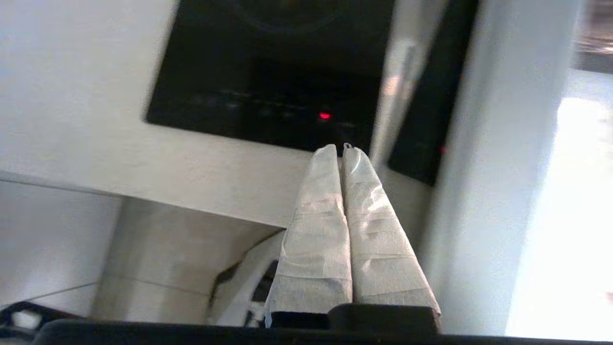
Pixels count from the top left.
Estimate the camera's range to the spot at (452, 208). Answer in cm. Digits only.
36.4
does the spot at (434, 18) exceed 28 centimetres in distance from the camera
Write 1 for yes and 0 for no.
1
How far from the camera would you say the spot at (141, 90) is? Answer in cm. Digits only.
42.8
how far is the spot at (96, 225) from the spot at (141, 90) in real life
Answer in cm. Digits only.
102.2
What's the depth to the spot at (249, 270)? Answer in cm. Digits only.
101.1
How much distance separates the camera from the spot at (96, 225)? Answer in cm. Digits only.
119.7
